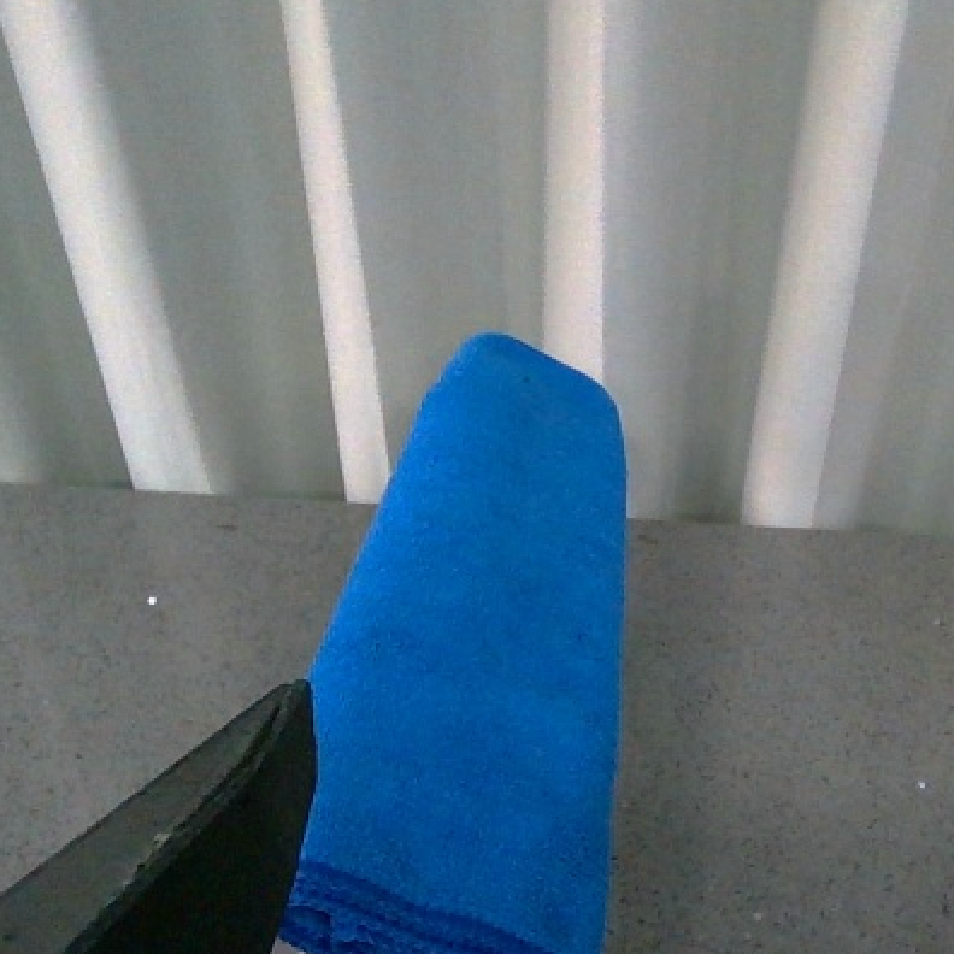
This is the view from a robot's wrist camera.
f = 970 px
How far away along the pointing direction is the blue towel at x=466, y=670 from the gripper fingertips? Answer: 182mm
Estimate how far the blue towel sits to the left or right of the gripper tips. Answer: left 57mm
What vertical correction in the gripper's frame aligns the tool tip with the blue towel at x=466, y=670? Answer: down 139mm
